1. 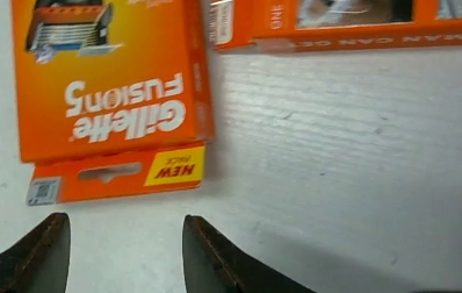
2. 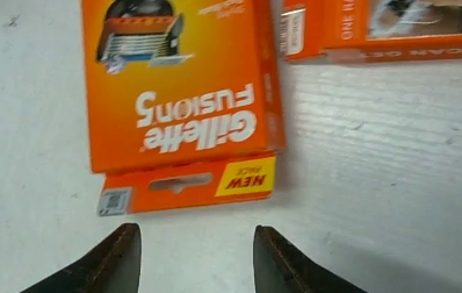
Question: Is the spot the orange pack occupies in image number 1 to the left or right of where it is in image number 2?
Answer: left

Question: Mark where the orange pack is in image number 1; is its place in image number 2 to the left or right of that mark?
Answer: right

